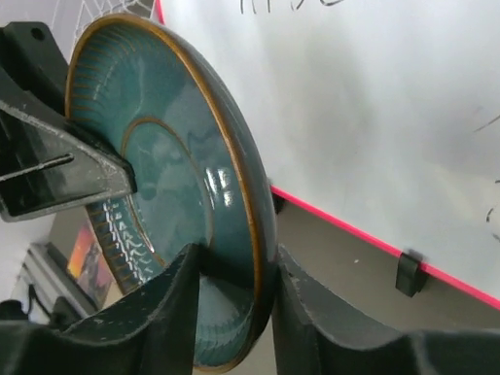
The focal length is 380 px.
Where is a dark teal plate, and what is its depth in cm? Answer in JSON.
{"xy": [143, 89], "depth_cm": 14.8}
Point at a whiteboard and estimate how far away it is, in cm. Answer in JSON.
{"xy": [394, 88], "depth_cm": 21.0}
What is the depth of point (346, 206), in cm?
27.5
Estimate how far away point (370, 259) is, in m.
0.30
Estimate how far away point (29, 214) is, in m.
0.20
